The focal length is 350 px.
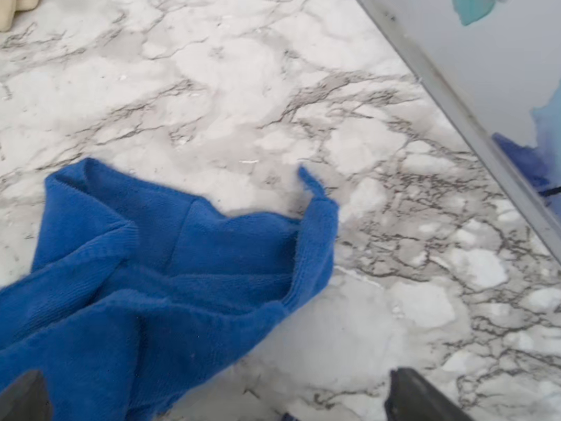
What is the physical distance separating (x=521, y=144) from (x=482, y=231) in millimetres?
125

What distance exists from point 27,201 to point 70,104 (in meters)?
0.077

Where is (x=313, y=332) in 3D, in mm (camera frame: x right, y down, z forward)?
(14, 57, 189)

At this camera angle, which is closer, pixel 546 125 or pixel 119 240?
pixel 119 240

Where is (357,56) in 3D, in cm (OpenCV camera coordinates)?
(5.8, -11.6, 29.5)

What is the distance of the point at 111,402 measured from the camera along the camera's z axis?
12.5 cm

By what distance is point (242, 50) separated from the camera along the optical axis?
0.917 feet

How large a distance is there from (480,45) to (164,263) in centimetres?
31.5

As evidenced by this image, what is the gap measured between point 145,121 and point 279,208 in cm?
10.9

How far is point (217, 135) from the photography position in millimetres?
236

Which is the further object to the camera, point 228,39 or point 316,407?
point 228,39

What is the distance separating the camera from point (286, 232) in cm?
20.1

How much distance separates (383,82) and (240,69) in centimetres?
10.8

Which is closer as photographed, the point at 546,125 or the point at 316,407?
the point at 316,407

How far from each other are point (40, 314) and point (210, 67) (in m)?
0.201

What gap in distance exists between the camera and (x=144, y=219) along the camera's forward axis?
190 millimetres

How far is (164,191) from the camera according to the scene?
0.665 ft

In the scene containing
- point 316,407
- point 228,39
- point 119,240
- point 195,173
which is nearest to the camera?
point 119,240

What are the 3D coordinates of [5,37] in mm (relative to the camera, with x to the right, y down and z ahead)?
(-227, -134, 245)

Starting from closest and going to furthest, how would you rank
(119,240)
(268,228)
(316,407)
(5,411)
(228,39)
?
1. (5,411)
2. (119,240)
3. (316,407)
4. (268,228)
5. (228,39)

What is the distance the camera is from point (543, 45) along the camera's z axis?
11.46 inches

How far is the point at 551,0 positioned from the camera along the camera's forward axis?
0.921ft

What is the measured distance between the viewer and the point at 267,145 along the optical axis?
0.239 metres
